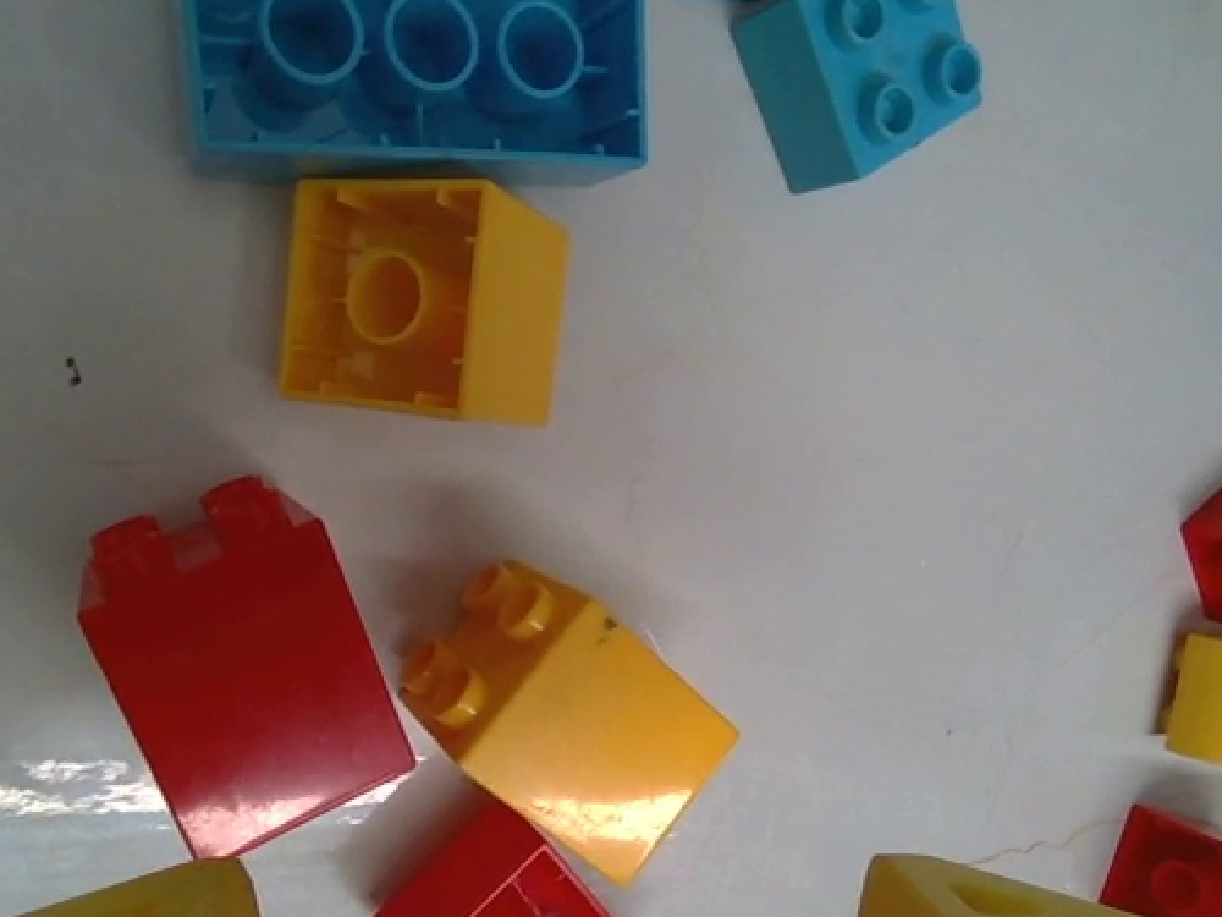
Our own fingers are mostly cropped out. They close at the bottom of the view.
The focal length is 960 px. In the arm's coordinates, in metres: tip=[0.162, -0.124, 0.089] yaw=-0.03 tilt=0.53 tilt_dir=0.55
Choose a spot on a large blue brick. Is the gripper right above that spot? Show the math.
Large blue brick: pixel (414, 62)
Going straight down, the gripper lands at: (415, 756)
Offset right in the picture ~ 0.008 m
Offset up in the picture ~ 0.096 m
Picture right, in the arm's axes = (cos(yaw), sin(yaw)) = (cos(-0.03), sin(-0.03)) = (1.000, -0.030)
Picture up, in the arm's axes = (-sin(yaw), cos(yaw)) = (0.030, 1.000)
Move = offset right * picture right + offset up * picture up = 0.008 * (1.000, -0.030) + 0.096 * (0.030, 1.000) = (0.011, 0.096) m
New position = tip + move = (0.162, -0.124) + (0.011, 0.096) = (0.173, -0.028) m
Length of the move = sqrt(0.011**2 + 0.096**2) = 0.097 m
Lined up (within 0.02 m)? 0.097 >= 0.02, so no
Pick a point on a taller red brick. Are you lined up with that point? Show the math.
Taller red brick: pixel (240, 666)
Going straight down, the gripper lands at: (415, 756)
Offset right in the picture ~ -0.023 m
Offset up in the picture ~ 0.016 m
Picture right, in the arm's axes = (cos(yaw), sin(yaw)) = (cos(-0.03), sin(-0.03)) = (1.000, -0.030)
Picture up, in the arm's axes = (-sin(yaw), cos(yaw)) = (0.030, 1.000)
Move = offset right * picture right + offset up * picture up = -0.023 * (1.000, -0.030) + 0.016 * (0.030, 1.000) = (-0.023, 0.017) m
New position = tip + move = (0.162, -0.124) + (-0.023, 0.017) = (0.139, -0.107) m
Length of the move = sqrt((-0.023)**2 + 0.017**2) = 0.029 m
Lined up (within 0.02 m)? 0.029 >= 0.02, so no
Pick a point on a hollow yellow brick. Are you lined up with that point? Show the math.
Hollow yellow brick: pixel (424, 299)
Going straight down, the gripper lands at: (415, 756)
Offset right in the picture ~ 0.005 m
Offset up in the picture ~ 0.062 m
Picture right, in the arm's axes = (cos(yaw), sin(yaw)) = (cos(-0.03), sin(-0.03)) = (1.000, -0.030)
Picture up, in the arm's axes = (-sin(yaw), cos(yaw)) = (0.030, 1.000)
Move = offset right * picture right + offset up * picture up = 0.005 * (1.000, -0.030) + 0.062 * (0.030, 1.000) = (0.007, 0.062) m
New position = tip + move = (0.162, -0.124) + (0.007, 0.062) = (0.169, -0.062) m
Length of the move = sqrt(0.007**2 + 0.062**2) = 0.062 m
Lined up (within 0.02 m)? 0.062 >= 0.02, so no
